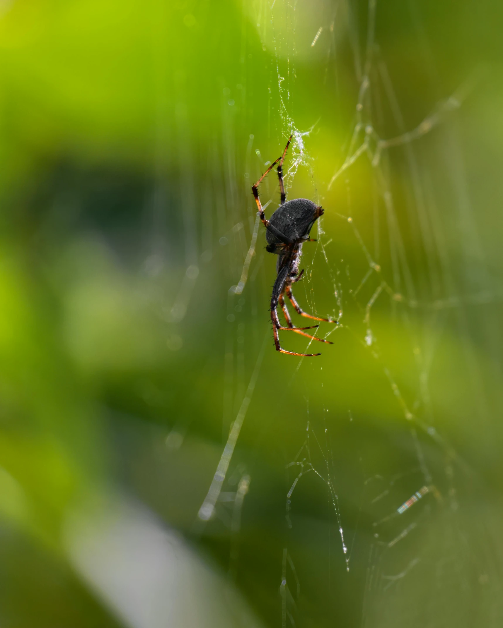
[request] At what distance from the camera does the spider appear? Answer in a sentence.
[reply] The camera's distance to the spider comes out to 81 mm.
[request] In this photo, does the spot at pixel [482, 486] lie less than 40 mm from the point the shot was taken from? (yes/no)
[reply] no
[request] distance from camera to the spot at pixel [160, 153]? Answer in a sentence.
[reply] Seen from the camera, the spot at pixel [160, 153] lies at a depth of 98 mm.
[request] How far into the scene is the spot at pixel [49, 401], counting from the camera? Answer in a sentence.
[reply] The spot at pixel [49, 401] is at a depth of 91 mm.
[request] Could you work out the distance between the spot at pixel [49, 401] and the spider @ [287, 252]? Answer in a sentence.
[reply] The direct distance between the spot at pixel [49, 401] and the spider @ [287, 252] works out to 42 mm.
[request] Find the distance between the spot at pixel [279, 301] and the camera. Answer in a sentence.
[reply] From the viewpoint of this photo, the spot at pixel [279, 301] is 91 mm away.
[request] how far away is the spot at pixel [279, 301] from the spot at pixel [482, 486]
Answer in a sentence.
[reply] As the crow flies, the spot at pixel [482, 486] to the spot at pixel [279, 301] is 37 mm.
